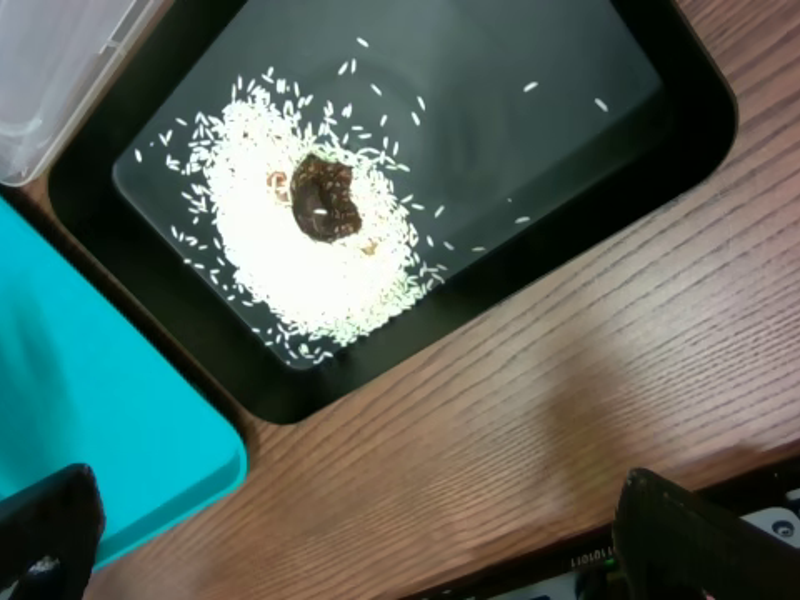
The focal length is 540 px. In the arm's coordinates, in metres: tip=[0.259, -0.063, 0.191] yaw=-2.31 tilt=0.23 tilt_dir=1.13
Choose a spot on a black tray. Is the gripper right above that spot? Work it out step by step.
Black tray: pixel (624, 157)
Spot straight below the gripper: (446, 183)
Error right in the image: about 0.077 m
Error up in the image: about 0.018 m
Image right, in the arm's axes = (cos(yaw), sin(yaw)) = (cos(-2.31), sin(-2.31)) = (-0.674, -0.739)
Image up, in the arm's axes = (-sin(yaw), cos(yaw)) = (0.739, -0.674)
Move = error right * image right + error up * image up = 0.077 * (-0.674, -0.739) + 0.018 * (0.739, -0.674) = (-0.039, -0.069) m
Goal = tip + move = (0.259, -0.063) + (-0.039, -0.069) = (0.220, -0.132) m
Distance to move = sqrt((-0.039)^2 + (-0.069)^2) = 0.079 m
Lined up (within 0.02 m)? 0.079 >= 0.02, so no
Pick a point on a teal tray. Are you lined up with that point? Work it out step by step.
Teal tray: pixel (44, 390)
Spot straight below the gripper: (446, 183)
Error right in the image: about -0.289 m
Error up in the image: about -0.183 m
Image right, in the arm's axes = (cos(yaw), sin(yaw)) = (cos(-2.31), sin(-2.31)) = (-0.674, -0.739)
Image up, in the arm's axes = (-sin(yaw), cos(yaw)) = (0.739, -0.674)
Move = error right * image right + error up * image up = -0.289 * (-0.674, -0.739) + (-0.183) * (0.739, -0.674) = (0.060, 0.337) m
Goal = tip + move = (0.259, -0.063) + (0.060, 0.337) = (0.319, 0.274) m
Distance to move = sqrt(0.060^2 + 0.337^2) = 0.342 m
Lined up (within 0.02 m)? 0.342 >= 0.02, so no
